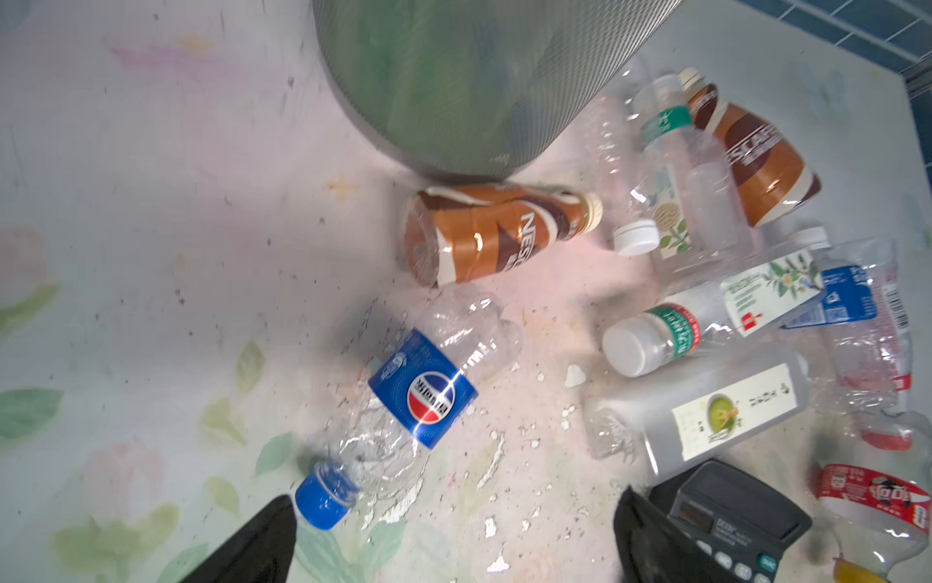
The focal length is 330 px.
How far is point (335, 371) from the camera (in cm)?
22.5
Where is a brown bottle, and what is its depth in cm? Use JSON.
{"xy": [774, 179], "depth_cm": 30.2}
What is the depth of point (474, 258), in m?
0.206
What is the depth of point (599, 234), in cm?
30.3
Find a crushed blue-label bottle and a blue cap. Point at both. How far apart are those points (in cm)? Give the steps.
Crushed blue-label bottle: pixel (422, 387), depth: about 18.2 cm
Blue cap: pixel (325, 496), depth: about 18.0 cm
Difference in the image plane: about 7.7 cm
Depth difference = 18.2 - 18.0 = 0.2 cm
Distance = sqrt(difference in the image plane^2 + depth difference^2) = sqrt(7.7^2 + 0.2^2) = 7.7 cm
